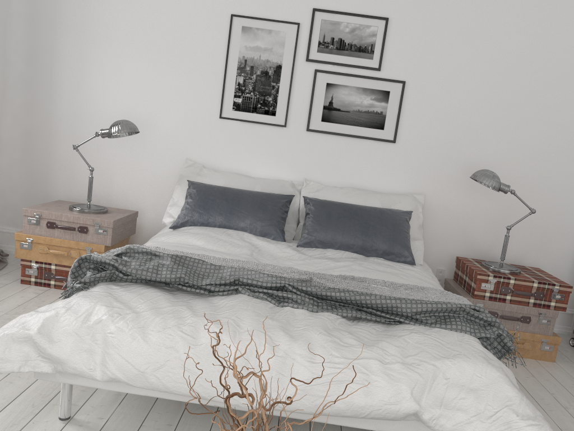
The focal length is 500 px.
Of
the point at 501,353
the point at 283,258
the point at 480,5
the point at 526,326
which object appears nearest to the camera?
the point at 501,353

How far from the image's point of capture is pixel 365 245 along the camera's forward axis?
11.2ft

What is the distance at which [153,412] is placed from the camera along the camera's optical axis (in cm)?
220

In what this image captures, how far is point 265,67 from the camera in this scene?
395cm

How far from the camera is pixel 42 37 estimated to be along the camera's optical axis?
4006 millimetres

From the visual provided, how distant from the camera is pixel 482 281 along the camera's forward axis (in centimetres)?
340

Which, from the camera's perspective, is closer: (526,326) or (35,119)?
(526,326)

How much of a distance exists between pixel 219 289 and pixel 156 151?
7.00ft

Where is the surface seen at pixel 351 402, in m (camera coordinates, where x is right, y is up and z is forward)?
(0.23, -0.67, 1.79)

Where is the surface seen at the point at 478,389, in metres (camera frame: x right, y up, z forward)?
(0.72, -0.65, 1.86)

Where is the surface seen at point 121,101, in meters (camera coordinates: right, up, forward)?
(-1.35, 0.92, 4.05)

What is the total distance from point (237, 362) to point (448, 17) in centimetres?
321

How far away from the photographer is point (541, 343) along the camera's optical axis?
11.3 feet

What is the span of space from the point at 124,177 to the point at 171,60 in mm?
1030

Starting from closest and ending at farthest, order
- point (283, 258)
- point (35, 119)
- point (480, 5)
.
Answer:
point (283, 258), point (480, 5), point (35, 119)

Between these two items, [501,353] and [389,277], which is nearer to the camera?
[501,353]

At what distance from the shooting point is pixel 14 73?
160 inches

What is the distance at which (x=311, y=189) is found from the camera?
390 centimetres

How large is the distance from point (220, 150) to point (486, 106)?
2149 millimetres

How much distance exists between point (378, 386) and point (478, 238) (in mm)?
2603

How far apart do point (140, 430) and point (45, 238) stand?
194cm

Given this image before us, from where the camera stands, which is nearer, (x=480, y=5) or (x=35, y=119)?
(x=480, y=5)

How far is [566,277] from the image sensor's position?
408cm
